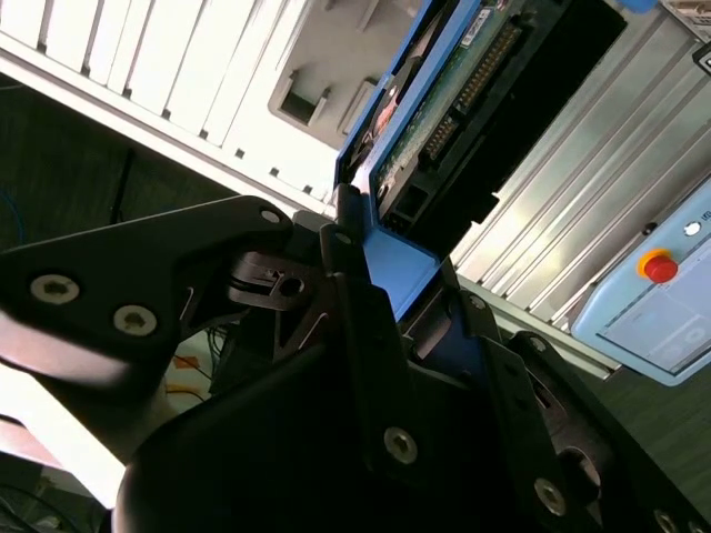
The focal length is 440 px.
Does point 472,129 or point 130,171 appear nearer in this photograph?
point 472,129

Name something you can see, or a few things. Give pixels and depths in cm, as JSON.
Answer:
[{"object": "red button", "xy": [658, 268], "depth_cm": 45.7}, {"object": "disk", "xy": [439, 106], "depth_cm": 13.2}]

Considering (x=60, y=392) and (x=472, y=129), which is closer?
(x=60, y=392)

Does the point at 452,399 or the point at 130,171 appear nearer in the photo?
the point at 452,399

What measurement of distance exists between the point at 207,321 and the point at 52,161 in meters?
1.499

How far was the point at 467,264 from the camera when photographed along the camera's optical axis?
52.7 centimetres

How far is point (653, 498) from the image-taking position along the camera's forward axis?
86 millimetres

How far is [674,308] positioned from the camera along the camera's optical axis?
51.7 centimetres

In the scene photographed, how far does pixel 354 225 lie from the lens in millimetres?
136

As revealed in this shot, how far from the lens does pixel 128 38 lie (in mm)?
400

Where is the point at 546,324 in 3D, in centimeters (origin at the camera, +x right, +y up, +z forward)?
(25.1, -8.0, 57.4)

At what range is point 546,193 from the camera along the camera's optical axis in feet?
1.578

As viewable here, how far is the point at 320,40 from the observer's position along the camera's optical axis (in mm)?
393

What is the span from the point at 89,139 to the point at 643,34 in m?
1.346

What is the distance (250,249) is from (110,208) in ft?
4.830

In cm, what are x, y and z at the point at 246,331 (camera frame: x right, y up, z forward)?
(-30.7, -19.1, 124.2)

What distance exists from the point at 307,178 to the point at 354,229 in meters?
0.351

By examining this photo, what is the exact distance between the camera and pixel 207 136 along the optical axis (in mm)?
451
